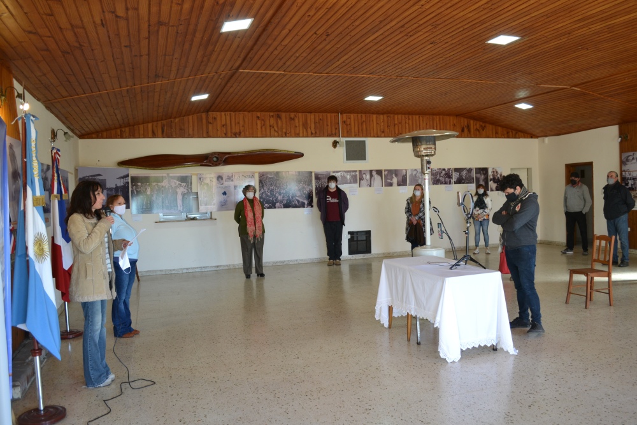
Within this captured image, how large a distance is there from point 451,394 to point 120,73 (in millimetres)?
4227

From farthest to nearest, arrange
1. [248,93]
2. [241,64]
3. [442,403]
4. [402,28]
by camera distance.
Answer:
[248,93] → [241,64] → [402,28] → [442,403]

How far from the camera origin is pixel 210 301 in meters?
6.73

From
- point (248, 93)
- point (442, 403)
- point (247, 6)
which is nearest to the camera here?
point (442, 403)

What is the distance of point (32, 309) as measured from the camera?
316 centimetres

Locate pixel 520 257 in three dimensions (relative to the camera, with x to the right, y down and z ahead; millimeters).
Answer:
(1865, 412, 4738)

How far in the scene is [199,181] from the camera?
9438mm

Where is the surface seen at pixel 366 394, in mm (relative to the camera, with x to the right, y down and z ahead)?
(329, 1241, 3502)

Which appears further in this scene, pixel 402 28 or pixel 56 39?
pixel 402 28

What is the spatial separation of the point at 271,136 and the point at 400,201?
308 cm

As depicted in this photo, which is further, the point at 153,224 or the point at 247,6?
the point at 153,224

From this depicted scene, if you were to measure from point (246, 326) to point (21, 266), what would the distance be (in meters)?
2.58

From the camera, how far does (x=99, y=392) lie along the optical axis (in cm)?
370

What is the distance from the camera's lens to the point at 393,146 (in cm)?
1066

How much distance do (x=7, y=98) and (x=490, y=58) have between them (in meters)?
5.11

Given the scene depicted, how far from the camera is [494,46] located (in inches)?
222

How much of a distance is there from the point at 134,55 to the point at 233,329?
2808mm

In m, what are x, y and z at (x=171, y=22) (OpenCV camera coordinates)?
(-1.12, -1.44, 3.90)

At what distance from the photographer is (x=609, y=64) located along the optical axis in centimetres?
662

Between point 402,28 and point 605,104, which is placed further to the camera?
point 605,104

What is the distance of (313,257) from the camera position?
1020cm

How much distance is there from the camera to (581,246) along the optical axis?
11.1 meters

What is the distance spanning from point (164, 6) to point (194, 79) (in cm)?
266
